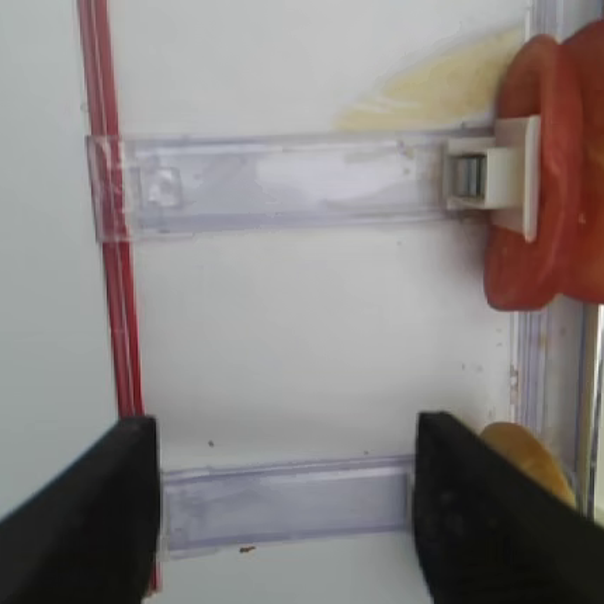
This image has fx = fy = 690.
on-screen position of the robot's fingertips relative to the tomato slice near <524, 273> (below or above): below
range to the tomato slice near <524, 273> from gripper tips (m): 0.142
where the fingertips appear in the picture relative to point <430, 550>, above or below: above
